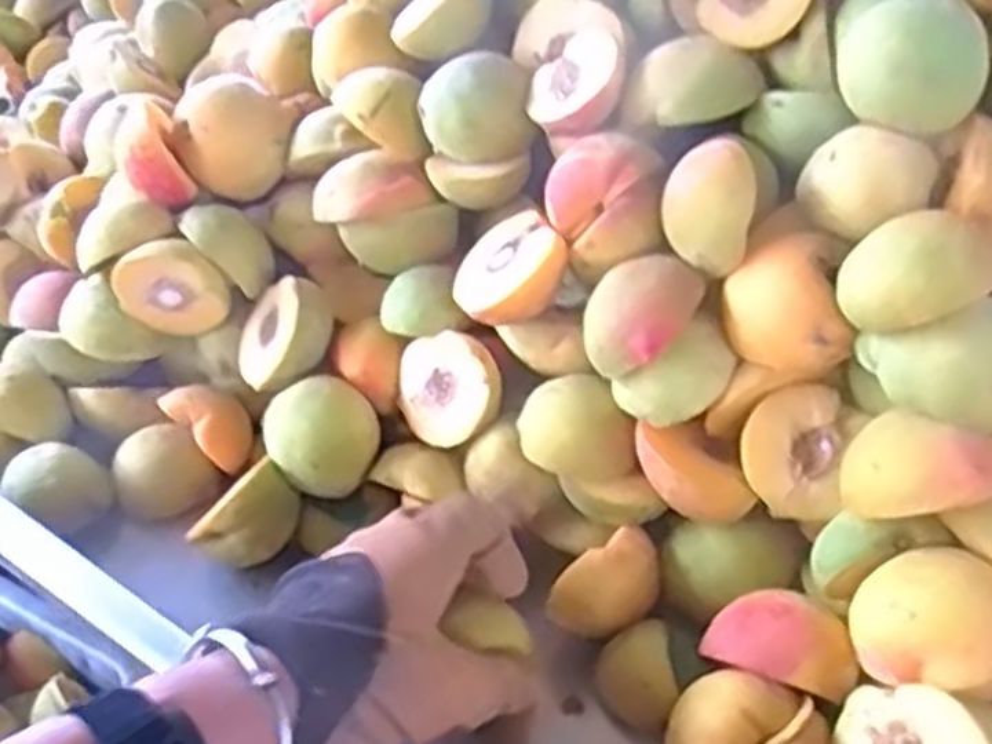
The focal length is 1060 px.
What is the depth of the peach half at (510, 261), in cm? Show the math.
Opposite edges: (469, 316), (555, 231)
True size ≈ 6.0 cm
Size in the image = √((555 - 469)² + (316 - 231)²) = 121 px
Depth = focal length · true size / size in the image = 1060 · 6.0 / 121 = 52.6 cm
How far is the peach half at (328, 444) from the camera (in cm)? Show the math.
Opposite edges: (322, 374), (322, 498)
True size ≈ 6.4 cm
Size in the image = 498 - 374 = 124 px
Depth = focal length · true size / size in the image = 1060 · 6.4 / 124 = 54.7 cm
